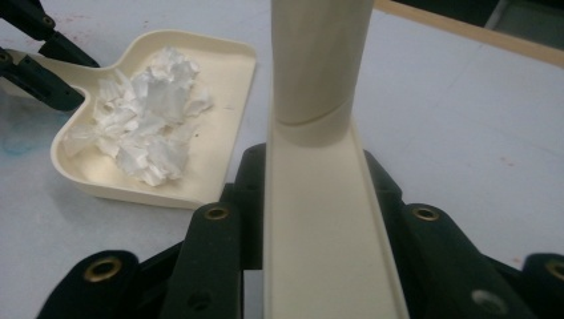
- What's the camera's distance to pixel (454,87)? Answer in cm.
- 27.1cm
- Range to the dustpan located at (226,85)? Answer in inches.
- 10.3in
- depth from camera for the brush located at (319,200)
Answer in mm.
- 79mm
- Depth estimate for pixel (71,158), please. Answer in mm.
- 183mm
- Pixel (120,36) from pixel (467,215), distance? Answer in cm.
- 36.6cm
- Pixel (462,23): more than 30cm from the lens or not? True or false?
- true
